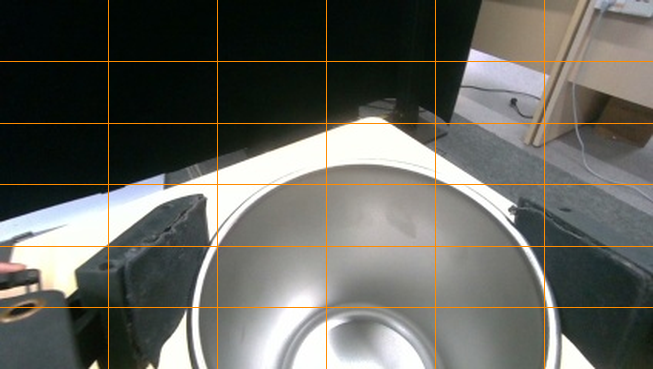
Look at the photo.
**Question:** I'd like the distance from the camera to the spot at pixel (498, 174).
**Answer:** 1.44 m

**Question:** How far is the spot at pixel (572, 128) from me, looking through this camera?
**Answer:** 1.59 m

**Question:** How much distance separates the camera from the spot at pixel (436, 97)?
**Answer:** 1.48 m

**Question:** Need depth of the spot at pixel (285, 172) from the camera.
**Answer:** 0.48 m

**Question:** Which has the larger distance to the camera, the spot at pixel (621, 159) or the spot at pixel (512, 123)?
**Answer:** The spot at pixel (512, 123)

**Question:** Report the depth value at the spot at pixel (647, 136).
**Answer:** 1.48 m

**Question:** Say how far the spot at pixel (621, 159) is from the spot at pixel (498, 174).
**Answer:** 0.56 m

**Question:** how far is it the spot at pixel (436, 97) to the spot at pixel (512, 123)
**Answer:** 0.54 m

